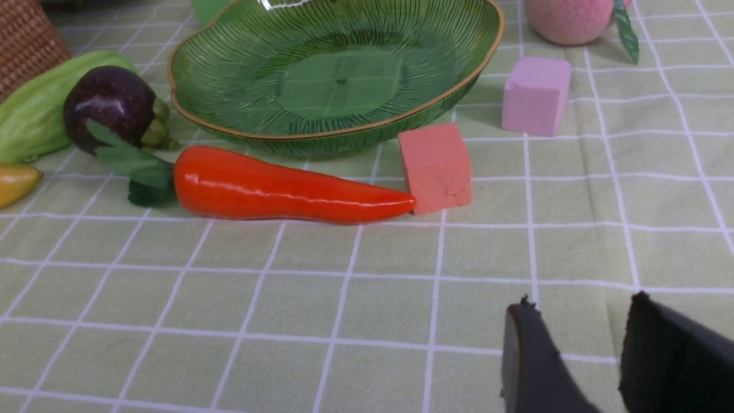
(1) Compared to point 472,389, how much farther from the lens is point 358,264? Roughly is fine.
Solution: 6 cm
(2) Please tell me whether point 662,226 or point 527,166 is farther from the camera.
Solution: Point 527,166
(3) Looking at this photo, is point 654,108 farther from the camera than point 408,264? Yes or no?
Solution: Yes
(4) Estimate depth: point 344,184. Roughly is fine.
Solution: 30 cm
